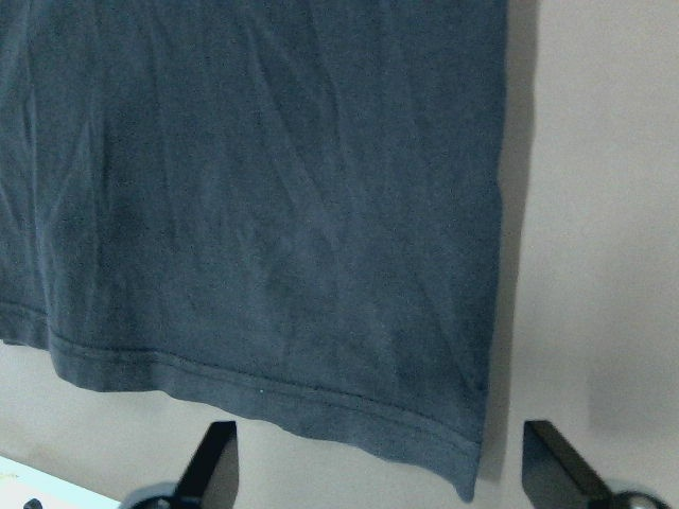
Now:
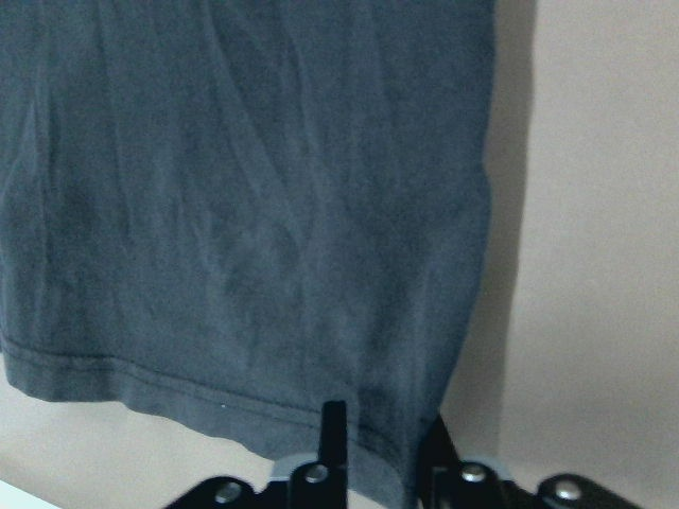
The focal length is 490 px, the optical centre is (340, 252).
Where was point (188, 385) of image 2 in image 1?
[227, 372]
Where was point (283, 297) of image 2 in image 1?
[317, 292]
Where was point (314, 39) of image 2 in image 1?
[349, 72]
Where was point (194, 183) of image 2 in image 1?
[239, 194]
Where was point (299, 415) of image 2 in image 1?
[331, 396]
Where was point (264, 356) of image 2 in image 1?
[299, 345]
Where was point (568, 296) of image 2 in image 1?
[564, 288]
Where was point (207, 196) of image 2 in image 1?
[250, 205]
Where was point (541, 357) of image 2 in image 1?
[542, 340]
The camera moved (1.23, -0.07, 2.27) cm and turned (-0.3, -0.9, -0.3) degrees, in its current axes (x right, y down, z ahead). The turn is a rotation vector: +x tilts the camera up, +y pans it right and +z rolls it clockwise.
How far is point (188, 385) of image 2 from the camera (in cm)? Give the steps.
Match in image 1: (227, 372)
Lens distortion: small
With the camera's turn undone = (227, 372) rotated by (0.3, 0.9, 0.3) degrees = (235, 368)
Parallax in x = 235 - 188 = 47 px
Pixels from centre = 235 - 340 = -105 px
Depth = (focal length * move right - pixels from centre * move ahead) / parallax = (490 * 1.23 - (-105) * 2.27) / 47 = (602.7 - (-238.35)) / 47 = 841.05 / 47 = 17.9 cm
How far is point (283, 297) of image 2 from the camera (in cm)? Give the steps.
Match in image 1: (317, 292)
Lens distortion: small
With the camera's turn undone = (317, 292) rotated by (0.3, 0.9, 0.3) degrees = (325, 289)
Parallax in x = 325 - 283 = 42 px
Pixels from centre = 325 - 340 = -15 px
Depth = (focal length * move right - pixels from centre * move ahead) / parallax = (490 * 1.23 - (-15) * 2.27) / 42 = (602.7 - (-34.05)) / 42 = 636.75 / 42 = 15.2 cm
